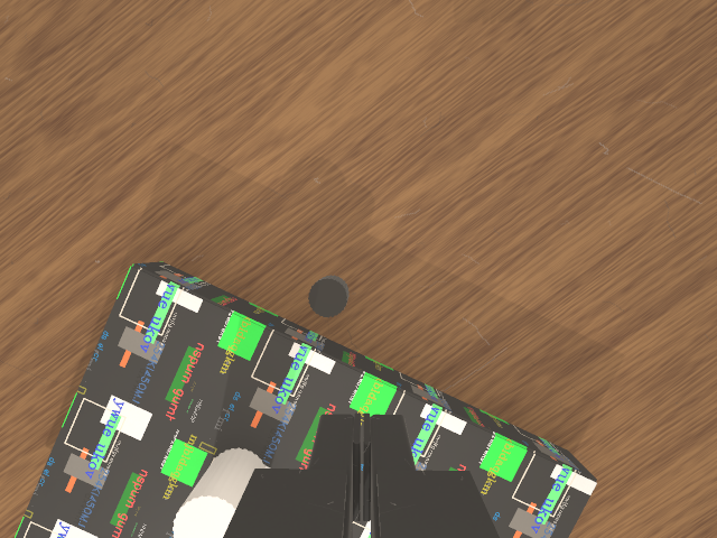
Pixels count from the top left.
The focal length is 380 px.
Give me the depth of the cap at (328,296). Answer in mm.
165 millimetres.

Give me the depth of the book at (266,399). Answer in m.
0.162 metres.

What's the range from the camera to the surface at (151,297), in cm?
16.0 centimetres.

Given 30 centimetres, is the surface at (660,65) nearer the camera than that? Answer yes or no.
Yes.

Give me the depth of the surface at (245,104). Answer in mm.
179 millimetres.

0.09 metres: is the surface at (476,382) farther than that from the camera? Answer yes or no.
Yes.

